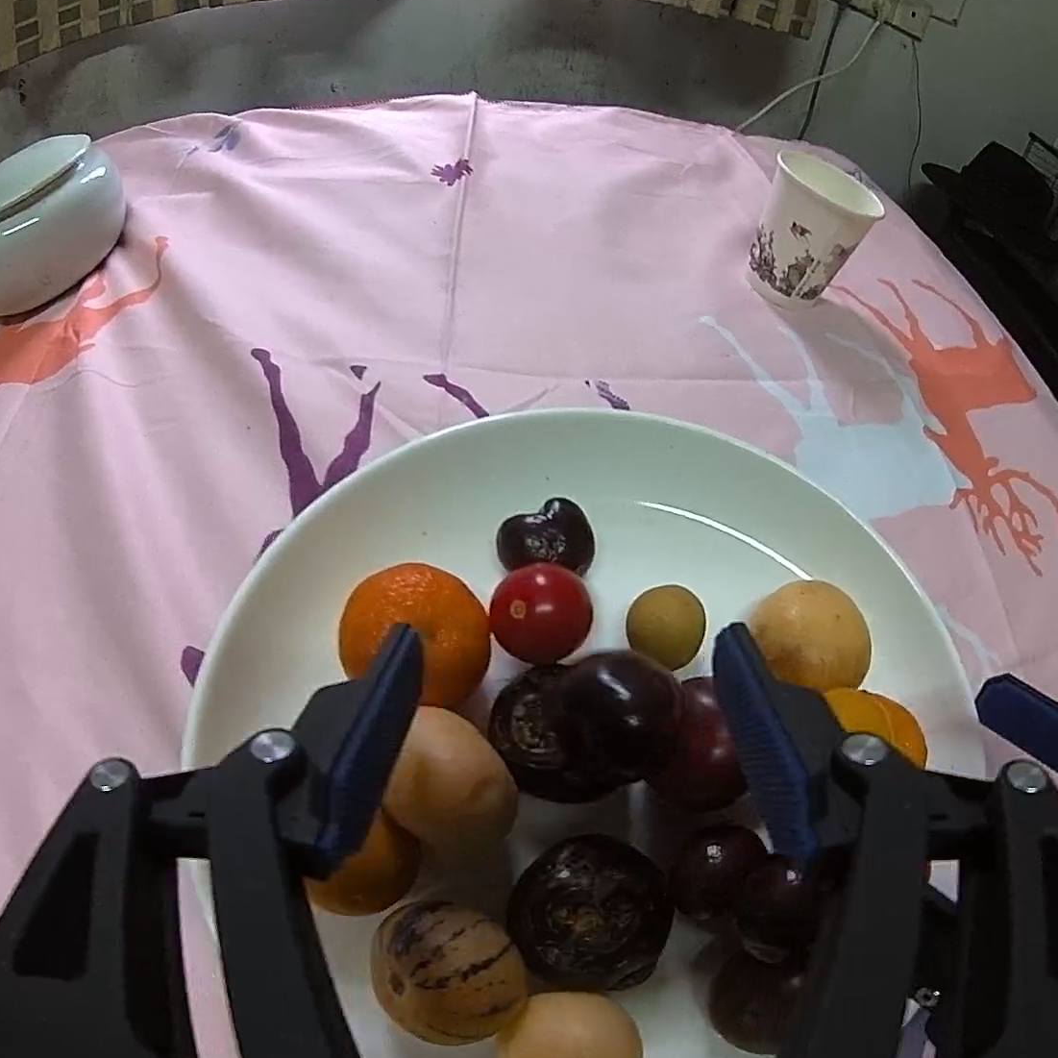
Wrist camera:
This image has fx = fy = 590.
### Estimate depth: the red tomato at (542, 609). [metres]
0.162 metres

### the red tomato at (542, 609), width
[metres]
0.029 metres

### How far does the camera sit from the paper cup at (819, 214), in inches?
11.2 inches

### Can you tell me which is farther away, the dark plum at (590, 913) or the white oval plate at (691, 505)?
The white oval plate

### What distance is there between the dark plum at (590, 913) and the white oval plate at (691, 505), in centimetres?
14.6 centimetres

